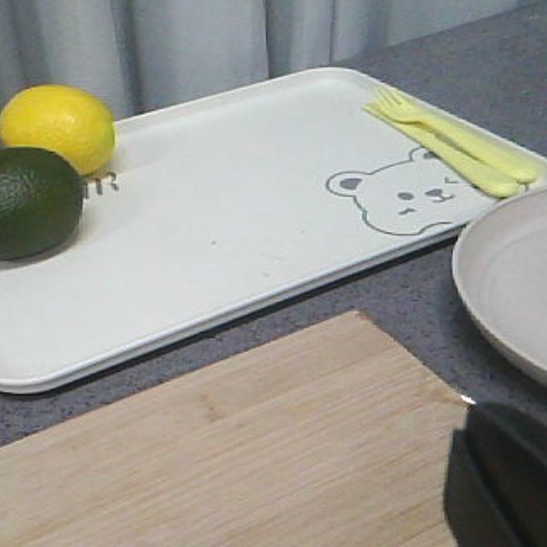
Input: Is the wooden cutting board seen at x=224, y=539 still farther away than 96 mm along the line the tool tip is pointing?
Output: yes
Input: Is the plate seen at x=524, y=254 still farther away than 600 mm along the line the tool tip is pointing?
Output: no
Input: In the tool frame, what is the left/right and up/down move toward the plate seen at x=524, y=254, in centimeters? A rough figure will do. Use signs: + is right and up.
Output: (19, -8)
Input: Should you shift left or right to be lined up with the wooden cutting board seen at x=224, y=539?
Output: right
